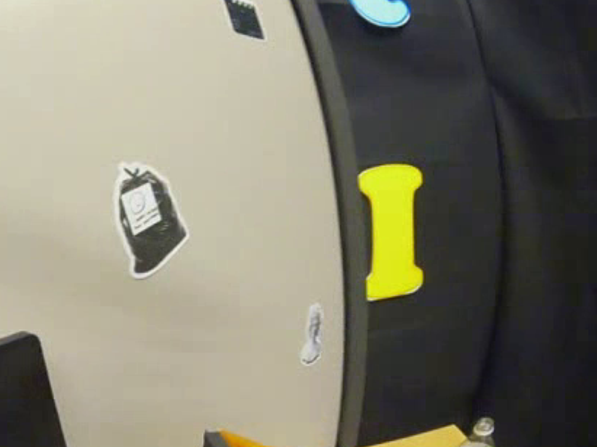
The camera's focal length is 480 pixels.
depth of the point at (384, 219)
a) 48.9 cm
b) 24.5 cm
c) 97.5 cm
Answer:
c
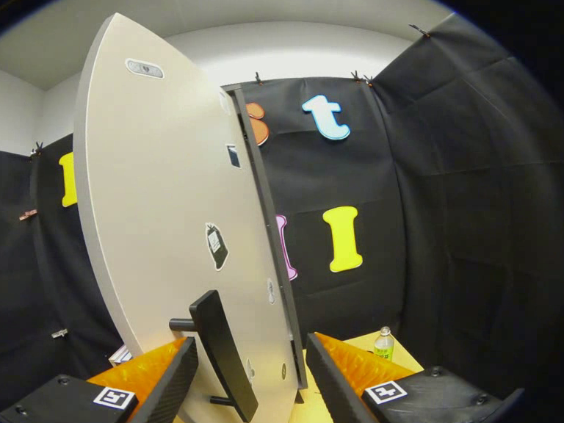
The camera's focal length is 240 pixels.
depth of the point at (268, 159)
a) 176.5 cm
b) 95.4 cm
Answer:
b
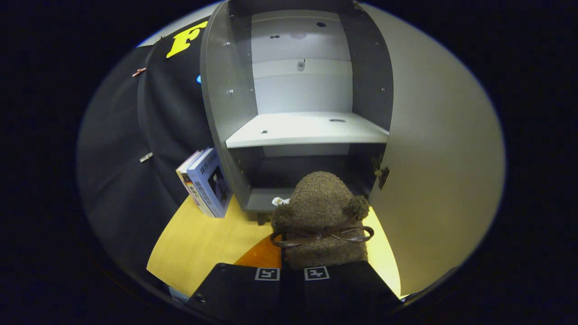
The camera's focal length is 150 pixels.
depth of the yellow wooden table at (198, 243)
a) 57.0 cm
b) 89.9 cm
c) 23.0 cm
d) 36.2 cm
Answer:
d
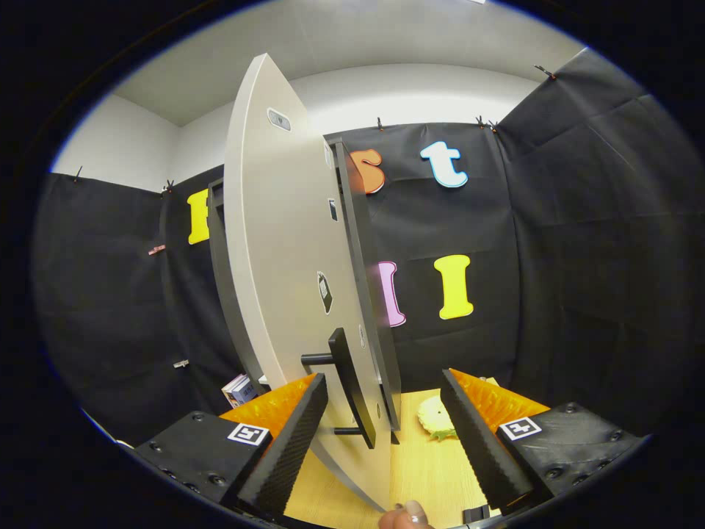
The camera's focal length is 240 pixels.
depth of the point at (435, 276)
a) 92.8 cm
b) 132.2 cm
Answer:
a
